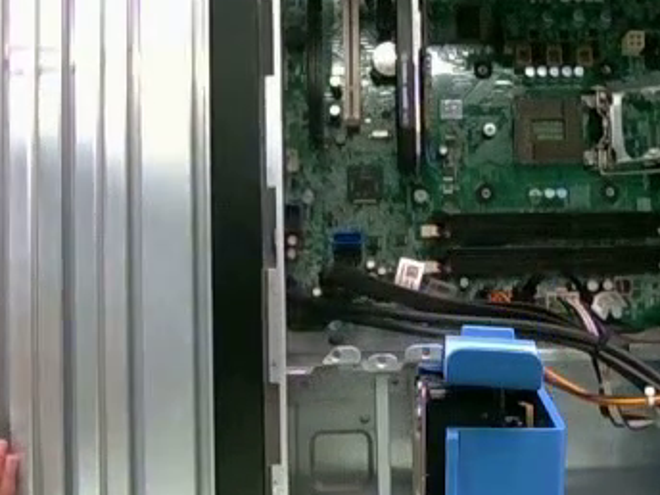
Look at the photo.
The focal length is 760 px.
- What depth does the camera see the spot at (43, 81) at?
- 19.7 inches
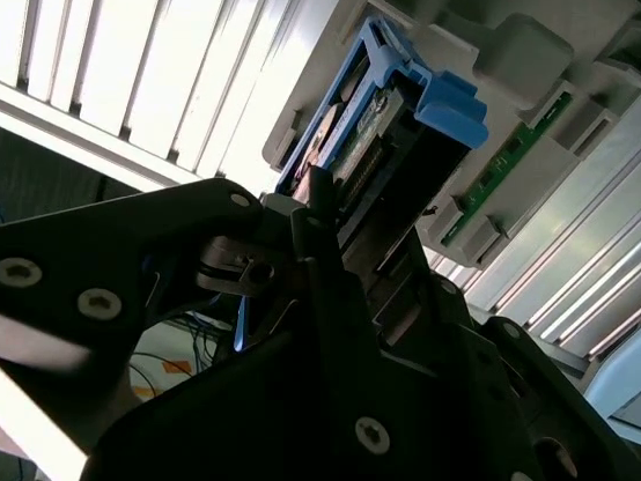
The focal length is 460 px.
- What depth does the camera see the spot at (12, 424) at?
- 2.7 inches
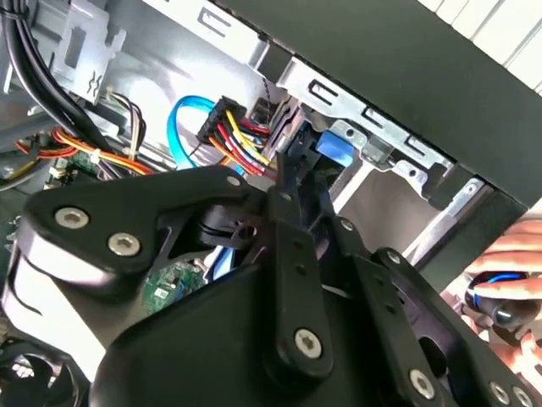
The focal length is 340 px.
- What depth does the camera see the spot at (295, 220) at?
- 4.3 inches
